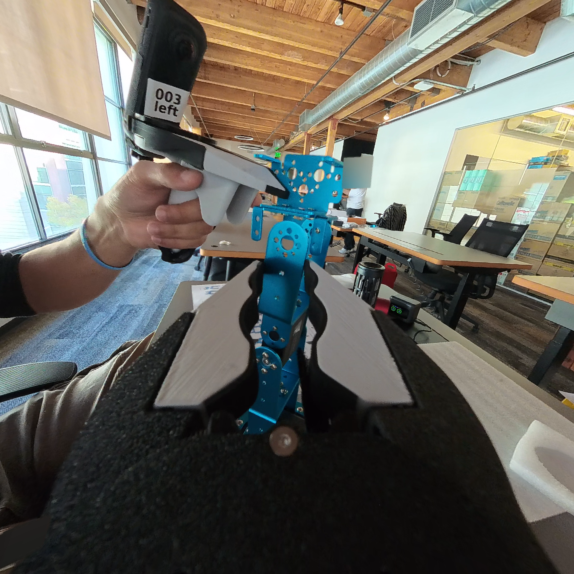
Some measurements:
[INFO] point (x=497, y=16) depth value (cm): 245.6
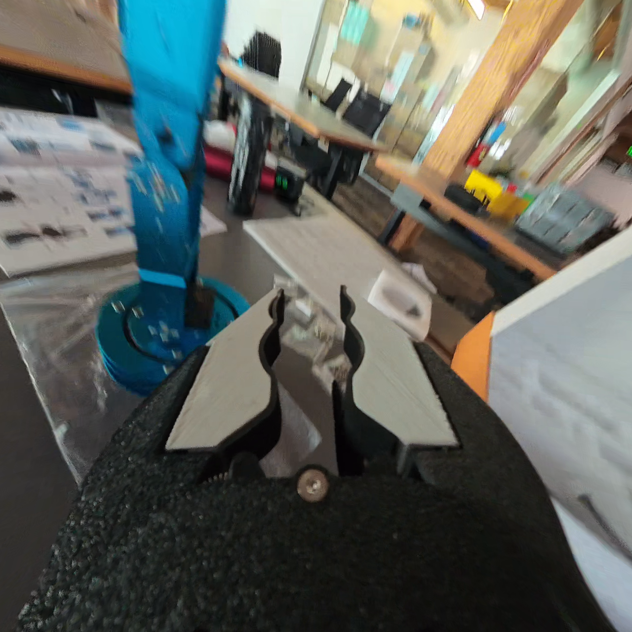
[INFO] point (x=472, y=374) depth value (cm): 34.8
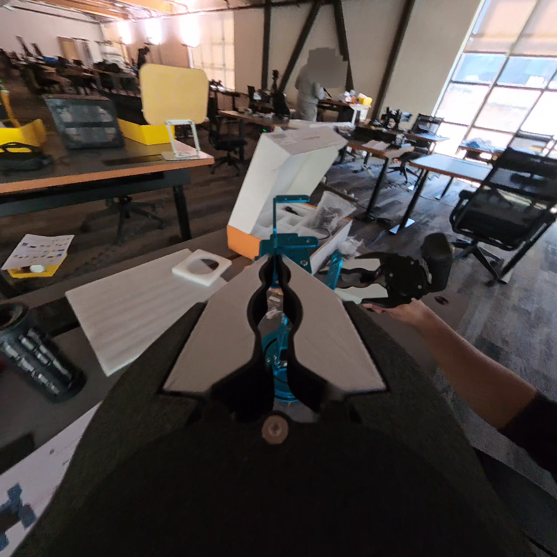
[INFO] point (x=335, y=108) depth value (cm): 412.0
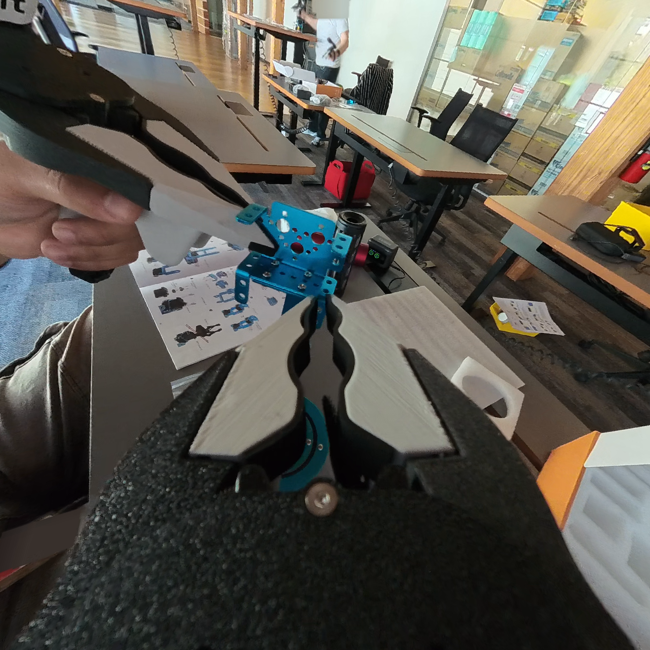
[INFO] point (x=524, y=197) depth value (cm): 127.7
